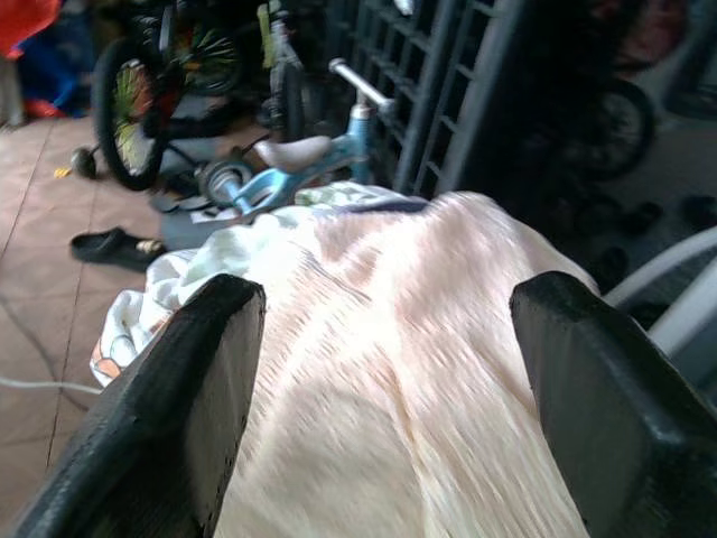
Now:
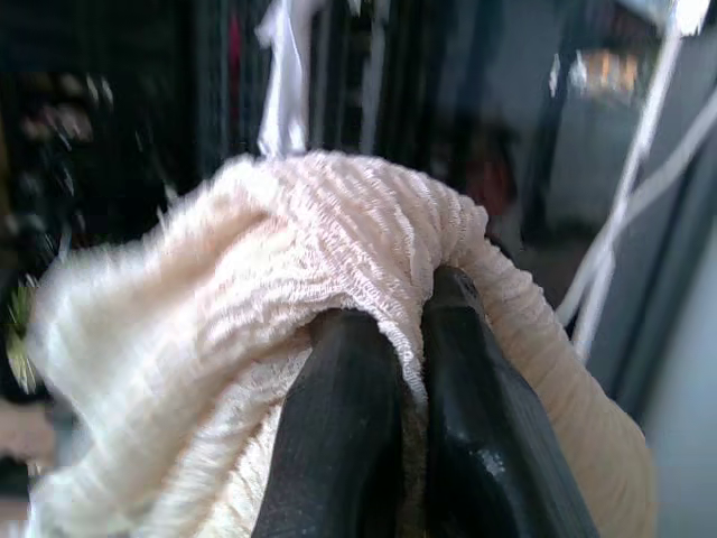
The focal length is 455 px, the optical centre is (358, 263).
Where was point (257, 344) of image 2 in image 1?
moved
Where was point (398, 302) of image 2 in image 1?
moved
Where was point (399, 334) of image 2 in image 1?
moved
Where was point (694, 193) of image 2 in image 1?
out of view
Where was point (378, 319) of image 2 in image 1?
moved
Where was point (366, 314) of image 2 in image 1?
moved
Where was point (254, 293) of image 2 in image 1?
moved
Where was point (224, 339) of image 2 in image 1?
moved
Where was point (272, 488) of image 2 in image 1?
on the gripper
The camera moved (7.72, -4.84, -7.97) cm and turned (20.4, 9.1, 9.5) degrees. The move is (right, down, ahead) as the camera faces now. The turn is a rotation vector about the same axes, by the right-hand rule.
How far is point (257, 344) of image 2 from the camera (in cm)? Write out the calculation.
Match in image 1: it moved, so can't triangulate
Depth by eye ≈ 8.5 cm
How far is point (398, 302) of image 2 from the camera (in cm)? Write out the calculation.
Match in image 1: it moved, so can't triangulate
Depth by eye ≈ 6.9 cm
